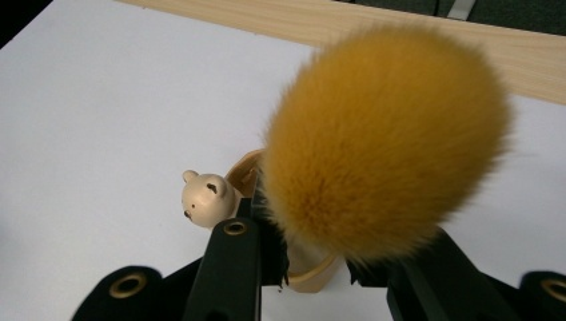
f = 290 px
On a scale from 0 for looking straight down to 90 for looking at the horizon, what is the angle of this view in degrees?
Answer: Approximately 29°.
